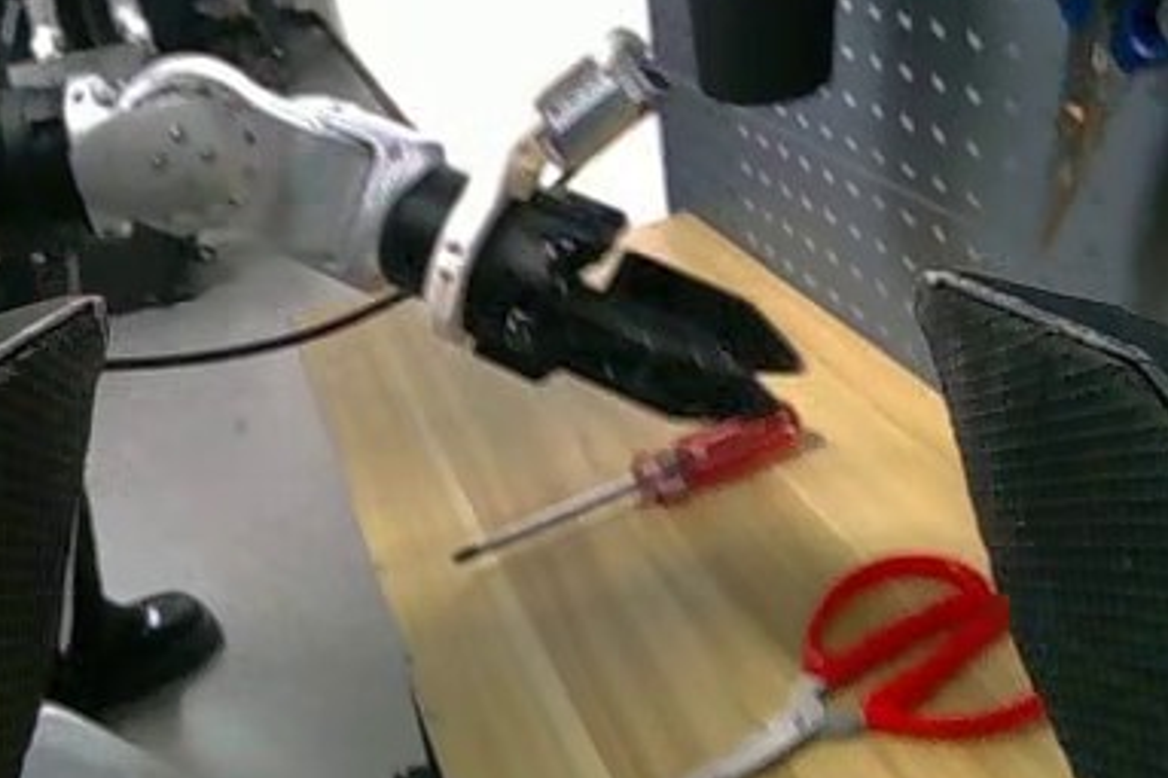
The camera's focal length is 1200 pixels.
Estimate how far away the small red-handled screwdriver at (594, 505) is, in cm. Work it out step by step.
Actual span ≈ 17.9 cm
Opposite edges: (457, 562), (801, 421)
Span in pixels = √((801 − 457)² + (562 − 421)²) = 372 px
Depth = focal length × actual span / span in pixels = 1200 × 17.9 / 372 = 57.7 cm
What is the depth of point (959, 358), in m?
0.100
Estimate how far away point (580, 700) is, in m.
0.455
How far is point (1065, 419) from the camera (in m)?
0.083
